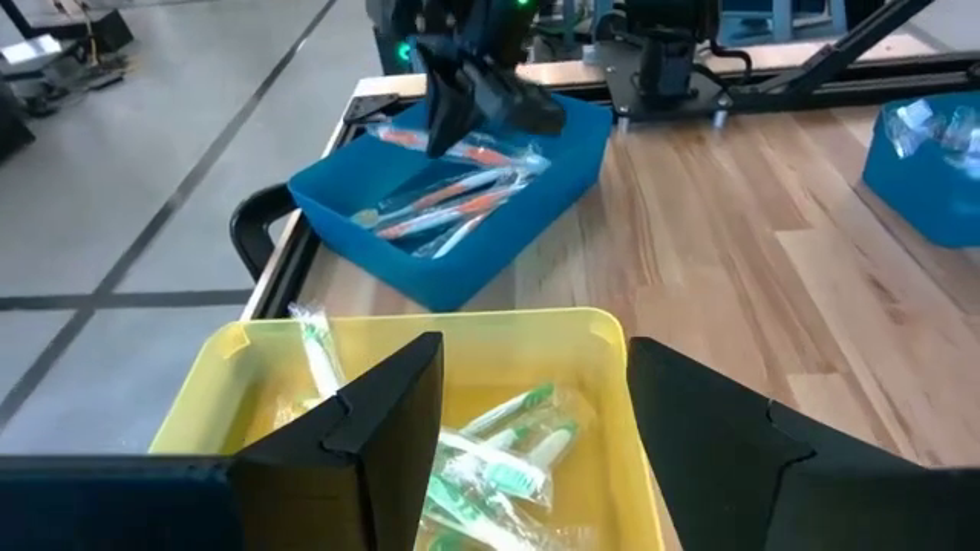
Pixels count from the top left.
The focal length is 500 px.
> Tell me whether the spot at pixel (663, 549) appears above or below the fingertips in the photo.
Below
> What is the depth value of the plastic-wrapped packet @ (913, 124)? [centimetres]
Approximately 36 cm
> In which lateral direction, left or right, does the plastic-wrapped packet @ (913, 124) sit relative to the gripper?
Right
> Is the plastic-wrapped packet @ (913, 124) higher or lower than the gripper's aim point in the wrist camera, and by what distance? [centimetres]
Up by 4 cm
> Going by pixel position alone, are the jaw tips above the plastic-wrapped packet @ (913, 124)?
No
